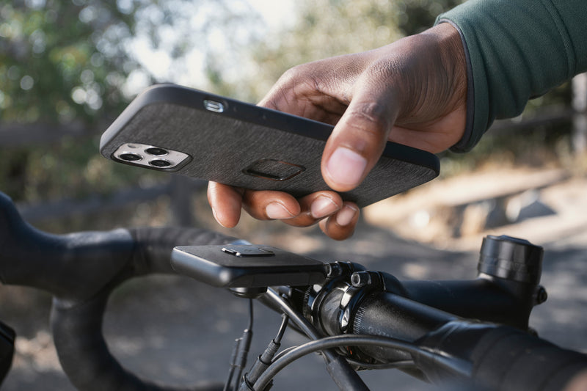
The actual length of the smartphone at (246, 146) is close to 0.14 m.
